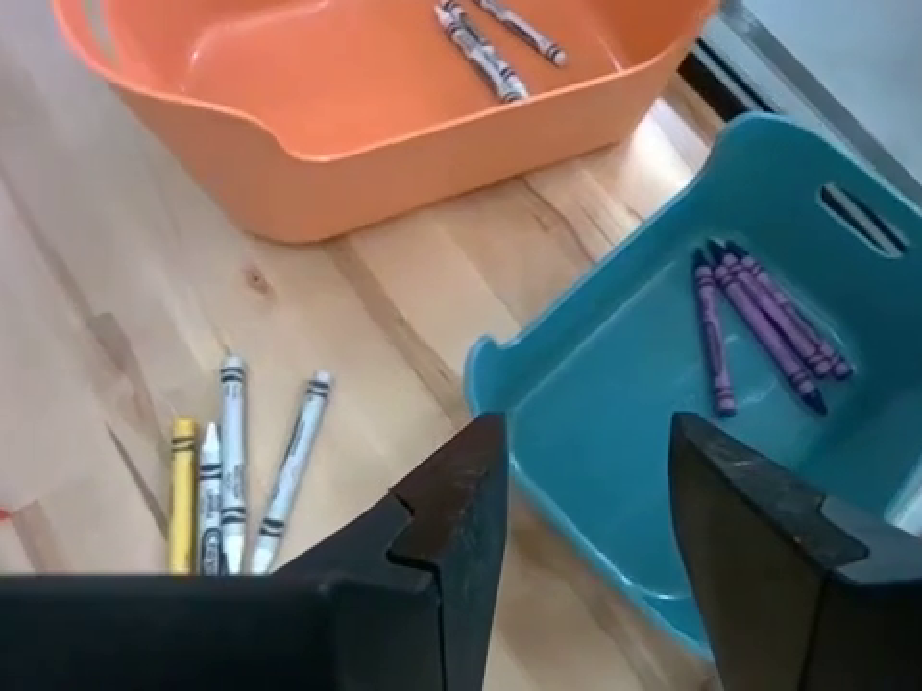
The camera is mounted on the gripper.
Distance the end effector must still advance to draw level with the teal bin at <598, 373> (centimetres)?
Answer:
17.9 centimetres
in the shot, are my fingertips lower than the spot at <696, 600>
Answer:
No
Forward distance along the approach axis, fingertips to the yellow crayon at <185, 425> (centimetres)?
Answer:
13.6 centimetres
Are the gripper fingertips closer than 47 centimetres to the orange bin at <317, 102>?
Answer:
Yes
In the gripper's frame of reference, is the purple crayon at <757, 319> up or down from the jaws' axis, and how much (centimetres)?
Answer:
Down: 4.4 centimetres
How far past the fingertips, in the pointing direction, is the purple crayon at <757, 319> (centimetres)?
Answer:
20.4 centimetres
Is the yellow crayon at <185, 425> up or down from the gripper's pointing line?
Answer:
Down
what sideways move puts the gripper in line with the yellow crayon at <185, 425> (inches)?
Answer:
Left: 6.3 inches
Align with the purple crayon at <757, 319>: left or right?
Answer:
Right
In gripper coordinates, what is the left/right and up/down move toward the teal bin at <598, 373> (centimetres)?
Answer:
Right: 1.6 centimetres and down: 6.3 centimetres
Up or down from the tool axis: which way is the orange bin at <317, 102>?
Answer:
Up
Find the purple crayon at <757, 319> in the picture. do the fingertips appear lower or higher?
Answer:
Lower
